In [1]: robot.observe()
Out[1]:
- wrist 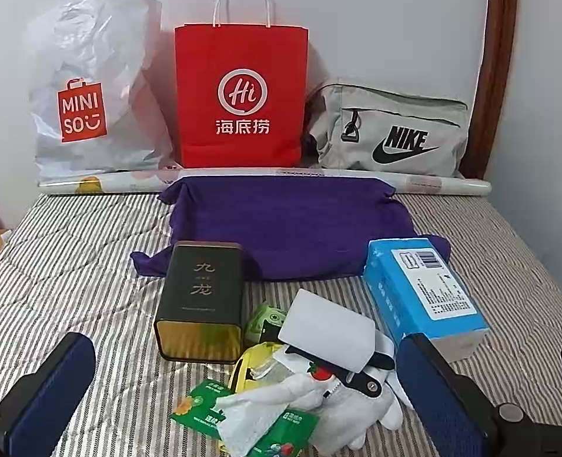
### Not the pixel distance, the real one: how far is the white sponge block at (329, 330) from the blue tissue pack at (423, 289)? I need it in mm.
132 millimetres.

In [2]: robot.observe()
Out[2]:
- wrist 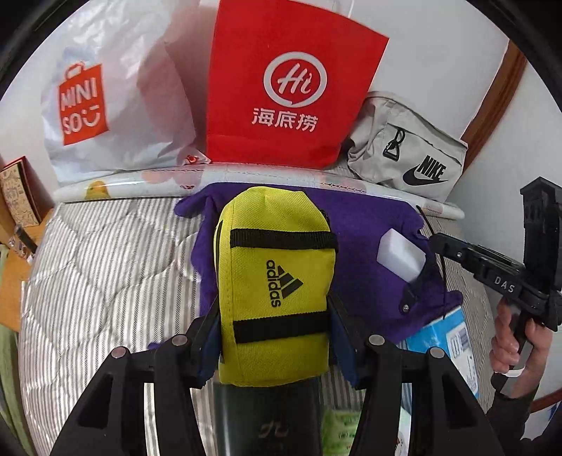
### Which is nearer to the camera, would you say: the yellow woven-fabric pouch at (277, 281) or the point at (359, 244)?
The yellow woven-fabric pouch at (277, 281).

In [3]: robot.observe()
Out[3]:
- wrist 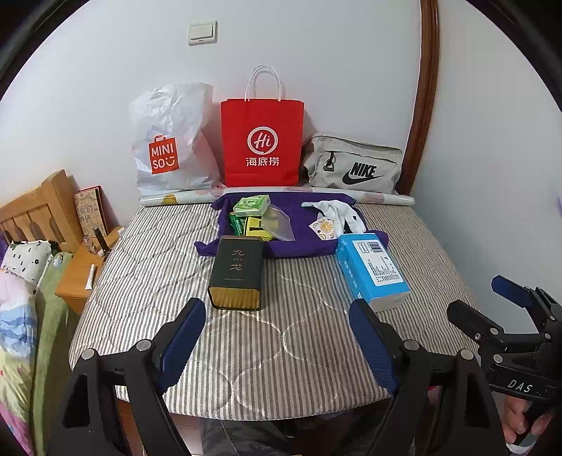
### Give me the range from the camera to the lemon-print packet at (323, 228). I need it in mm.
481 millimetres.

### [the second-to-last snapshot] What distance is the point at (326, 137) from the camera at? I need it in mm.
311 millimetres.

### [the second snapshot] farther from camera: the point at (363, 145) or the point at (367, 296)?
The point at (363, 145).

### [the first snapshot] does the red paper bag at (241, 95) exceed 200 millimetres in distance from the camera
Yes.

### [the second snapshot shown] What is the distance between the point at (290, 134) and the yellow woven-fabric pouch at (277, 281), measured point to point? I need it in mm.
270 millimetres.

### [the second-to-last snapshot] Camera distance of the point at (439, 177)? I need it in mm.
351 millimetres.

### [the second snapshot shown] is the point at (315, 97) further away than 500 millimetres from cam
No.

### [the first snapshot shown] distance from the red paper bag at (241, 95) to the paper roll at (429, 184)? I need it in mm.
390 millimetres.

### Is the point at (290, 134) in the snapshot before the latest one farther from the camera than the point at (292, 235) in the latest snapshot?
No.

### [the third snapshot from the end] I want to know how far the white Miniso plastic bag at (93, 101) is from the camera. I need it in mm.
496 millimetres.

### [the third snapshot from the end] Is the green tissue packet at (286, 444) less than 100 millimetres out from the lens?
No.

